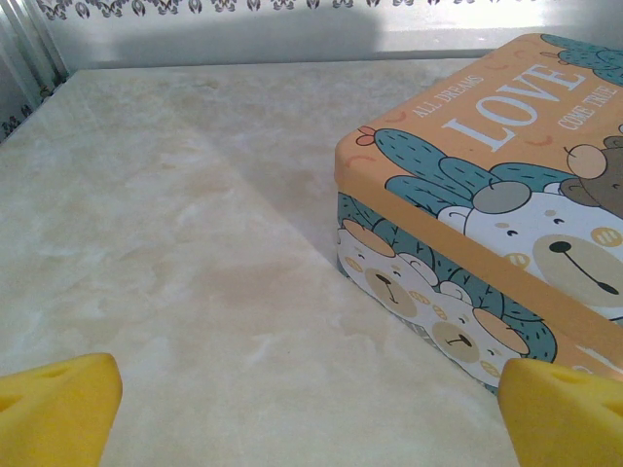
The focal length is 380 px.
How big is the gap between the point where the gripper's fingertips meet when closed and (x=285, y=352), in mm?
81

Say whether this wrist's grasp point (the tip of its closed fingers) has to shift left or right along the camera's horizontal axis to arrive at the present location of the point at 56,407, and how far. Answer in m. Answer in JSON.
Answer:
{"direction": "left", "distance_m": 0.049}

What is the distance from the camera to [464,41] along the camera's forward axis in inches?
15.67

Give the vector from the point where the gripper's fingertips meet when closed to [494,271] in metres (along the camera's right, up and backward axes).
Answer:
(0.058, 0.023, -0.024)

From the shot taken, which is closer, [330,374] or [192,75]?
[330,374]

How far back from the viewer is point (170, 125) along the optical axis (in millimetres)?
312

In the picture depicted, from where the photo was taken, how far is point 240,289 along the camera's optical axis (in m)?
0.197

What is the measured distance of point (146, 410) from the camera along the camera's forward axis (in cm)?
15.8

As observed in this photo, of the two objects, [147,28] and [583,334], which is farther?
[147,28]

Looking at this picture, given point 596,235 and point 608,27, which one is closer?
point 596,235

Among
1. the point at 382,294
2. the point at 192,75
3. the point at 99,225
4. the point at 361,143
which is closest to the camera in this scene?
the point at 361,143

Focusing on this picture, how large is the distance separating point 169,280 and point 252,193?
7.8 centimetres

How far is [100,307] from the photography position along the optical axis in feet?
0.635

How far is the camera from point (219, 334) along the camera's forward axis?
0.180 meters

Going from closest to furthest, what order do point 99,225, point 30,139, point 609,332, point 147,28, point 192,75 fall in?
1. point 609,332
2. point 99,225
3. point 30,139
4. point 192,75
5. point 147,28

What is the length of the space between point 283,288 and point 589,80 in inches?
7.05

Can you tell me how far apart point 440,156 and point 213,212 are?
143mm

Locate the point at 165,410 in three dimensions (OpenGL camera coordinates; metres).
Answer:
(-0.058, -0.072, -0.157)

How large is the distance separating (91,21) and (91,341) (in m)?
0.375

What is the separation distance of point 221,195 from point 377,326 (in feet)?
0.433

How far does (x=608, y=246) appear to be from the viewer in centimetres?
11.2

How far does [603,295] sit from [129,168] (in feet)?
0.906

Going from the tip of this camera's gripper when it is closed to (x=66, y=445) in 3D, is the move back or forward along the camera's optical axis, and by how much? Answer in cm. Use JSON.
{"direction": "back", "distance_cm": 1.8}

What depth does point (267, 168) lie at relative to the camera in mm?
266

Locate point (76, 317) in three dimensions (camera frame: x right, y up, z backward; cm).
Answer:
(-11.4, -4.1, -19.0)

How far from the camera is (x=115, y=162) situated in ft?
0.918

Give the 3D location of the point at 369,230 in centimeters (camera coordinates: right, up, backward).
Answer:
(2.7, 0.3, -15.9)
